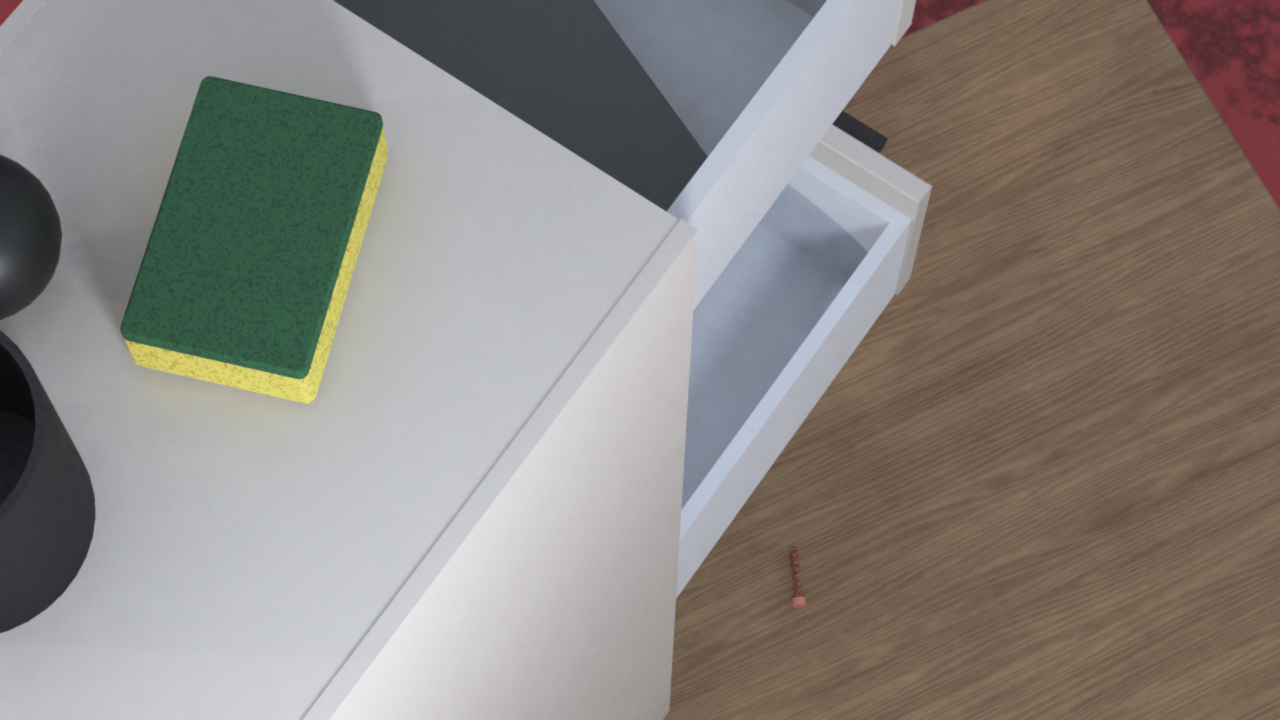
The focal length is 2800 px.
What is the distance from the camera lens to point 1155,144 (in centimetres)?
168.5

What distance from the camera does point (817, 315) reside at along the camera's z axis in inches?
58.76

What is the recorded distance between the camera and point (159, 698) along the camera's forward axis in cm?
88.7

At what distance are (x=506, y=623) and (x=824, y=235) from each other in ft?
1.591

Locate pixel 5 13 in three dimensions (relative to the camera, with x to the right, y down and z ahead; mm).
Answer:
(-587, -321, 2590)

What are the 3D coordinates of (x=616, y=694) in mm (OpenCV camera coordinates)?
(-11, 163, 1361)

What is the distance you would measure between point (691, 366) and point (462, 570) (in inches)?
22.19

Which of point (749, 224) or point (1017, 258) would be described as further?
point (1017, 258)

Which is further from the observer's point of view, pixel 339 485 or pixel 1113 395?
pixel 1113 395

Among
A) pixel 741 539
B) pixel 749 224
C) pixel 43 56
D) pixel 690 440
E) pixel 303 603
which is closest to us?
pixel 303 603

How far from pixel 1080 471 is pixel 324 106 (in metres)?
0.780

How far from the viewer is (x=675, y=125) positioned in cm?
105.8

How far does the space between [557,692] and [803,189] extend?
344 mm

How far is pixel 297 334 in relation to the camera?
902 mm

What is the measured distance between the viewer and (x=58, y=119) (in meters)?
0.962

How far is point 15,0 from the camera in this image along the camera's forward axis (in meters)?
2.595

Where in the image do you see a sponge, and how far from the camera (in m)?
[256,239], 0.914 m

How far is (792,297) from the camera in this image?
1.496m
